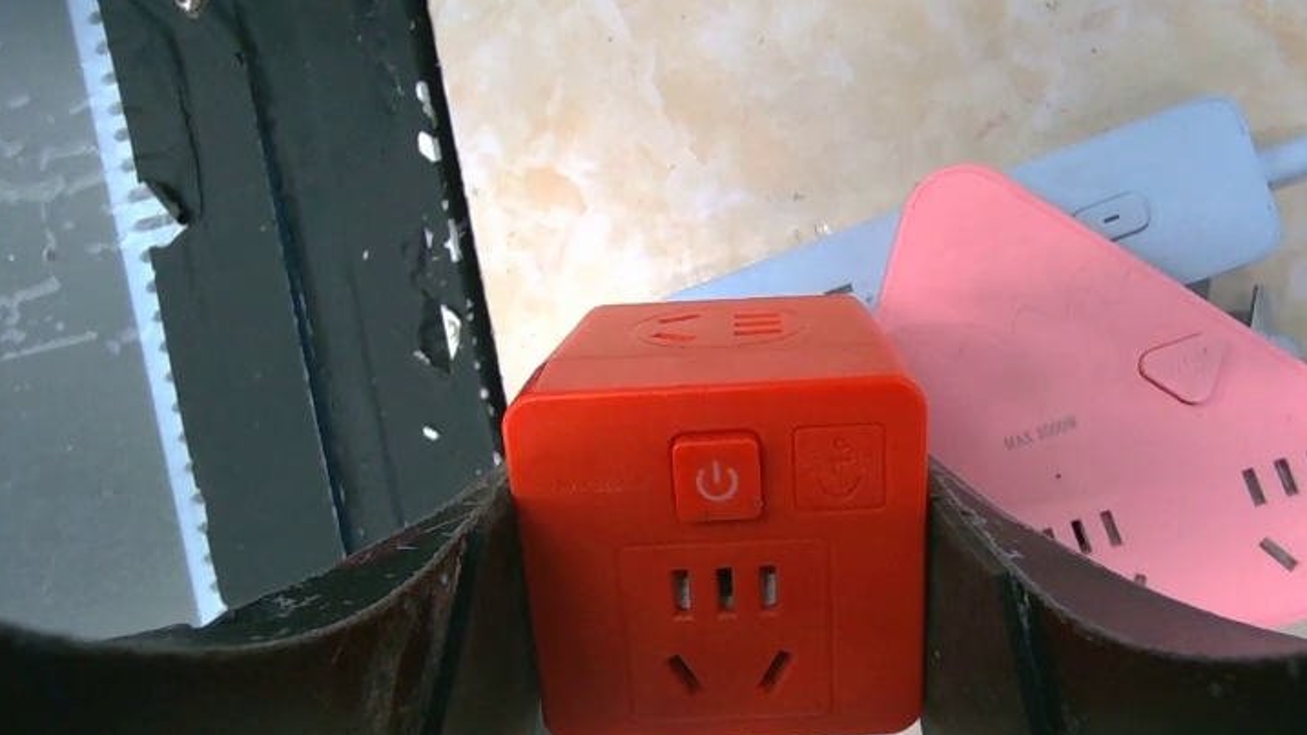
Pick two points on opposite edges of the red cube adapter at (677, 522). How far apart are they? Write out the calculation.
Actual size: about 5.7 cm
Endpoints: (519, 530), (925, 511)
Apparent size = sqrt((925 - 519)^2 + (530 - 511)^2) = 406 px
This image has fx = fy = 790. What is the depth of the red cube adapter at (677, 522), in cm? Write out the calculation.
Distance = focal length * actual size / apparent size = 790 * 5.7 / 406 = 11.1 cm
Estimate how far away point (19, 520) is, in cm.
29.0
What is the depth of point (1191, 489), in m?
0.164
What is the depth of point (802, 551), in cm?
11.1
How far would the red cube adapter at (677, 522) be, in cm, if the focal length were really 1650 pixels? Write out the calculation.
Distance = focal length * actual size / apparent size = 1650 * 5.7 / 406 = 23.2 cm
